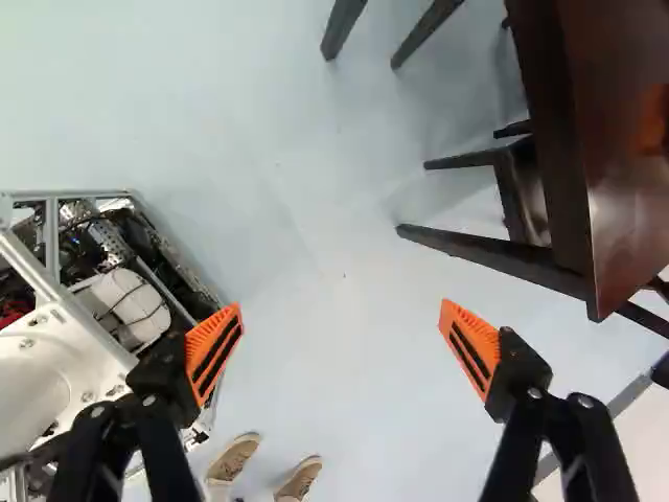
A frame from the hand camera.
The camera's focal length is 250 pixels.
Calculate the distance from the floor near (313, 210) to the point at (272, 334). 52.7 cm
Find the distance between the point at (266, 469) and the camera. 118.3 cm
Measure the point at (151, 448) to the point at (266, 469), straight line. 146.9 cm
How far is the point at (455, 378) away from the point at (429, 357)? 24.4 cm
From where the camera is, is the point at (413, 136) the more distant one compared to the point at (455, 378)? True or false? false
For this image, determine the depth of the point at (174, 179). 81.4 cm
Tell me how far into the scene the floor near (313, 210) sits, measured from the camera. 95.2 cm
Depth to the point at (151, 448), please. 8.7 cm
